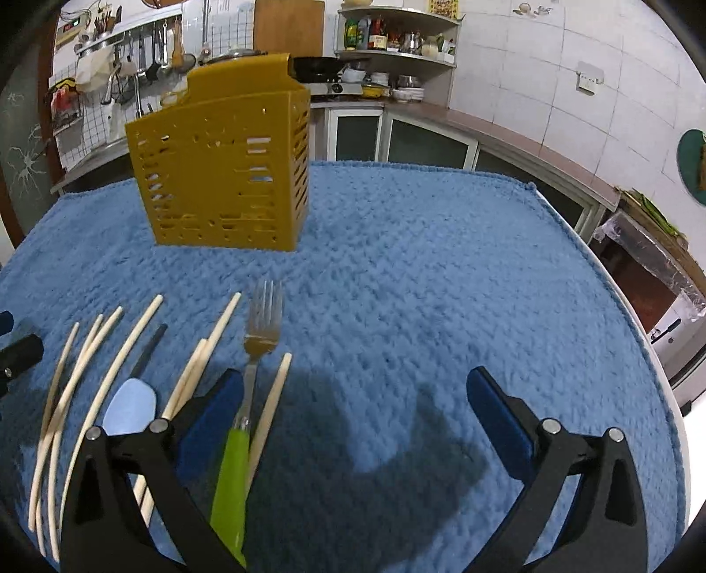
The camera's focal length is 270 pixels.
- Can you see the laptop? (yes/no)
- no
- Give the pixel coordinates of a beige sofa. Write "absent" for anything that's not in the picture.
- absent
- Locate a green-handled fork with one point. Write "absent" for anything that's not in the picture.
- (246, 418)
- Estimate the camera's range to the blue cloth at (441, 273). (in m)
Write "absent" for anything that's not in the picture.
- 0.218 metres
